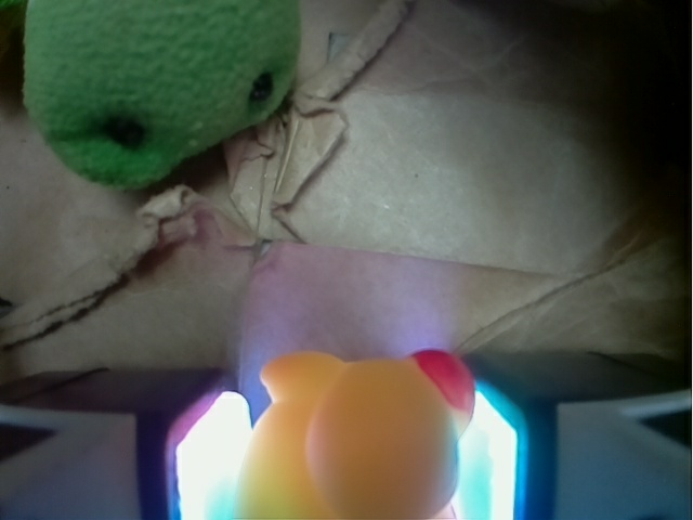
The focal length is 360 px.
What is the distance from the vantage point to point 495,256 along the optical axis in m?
0.062

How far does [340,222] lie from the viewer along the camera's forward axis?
2.42 inches

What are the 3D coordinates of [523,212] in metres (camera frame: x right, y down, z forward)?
(0.035, -0.009, 0.062)

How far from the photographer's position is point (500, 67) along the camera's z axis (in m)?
0.061

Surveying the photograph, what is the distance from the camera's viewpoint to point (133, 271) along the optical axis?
61mm

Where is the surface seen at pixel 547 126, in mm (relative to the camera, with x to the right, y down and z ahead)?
(39, -25, 62)

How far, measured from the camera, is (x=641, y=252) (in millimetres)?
62

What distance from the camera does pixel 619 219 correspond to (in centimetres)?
6.3

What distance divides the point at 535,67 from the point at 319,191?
0.147ft

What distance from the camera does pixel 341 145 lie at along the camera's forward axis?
0.199 feet

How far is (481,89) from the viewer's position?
6.2 centimetres

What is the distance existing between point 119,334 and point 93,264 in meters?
0.013

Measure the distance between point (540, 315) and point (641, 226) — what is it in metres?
0.026

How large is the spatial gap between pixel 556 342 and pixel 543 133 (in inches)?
1.49

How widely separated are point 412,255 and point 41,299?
0.220 ft

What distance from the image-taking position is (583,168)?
6.2cm

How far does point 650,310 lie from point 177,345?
8.7 centimetres

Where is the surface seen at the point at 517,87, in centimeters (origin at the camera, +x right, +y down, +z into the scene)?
(3.4, -3.2, 6.1)
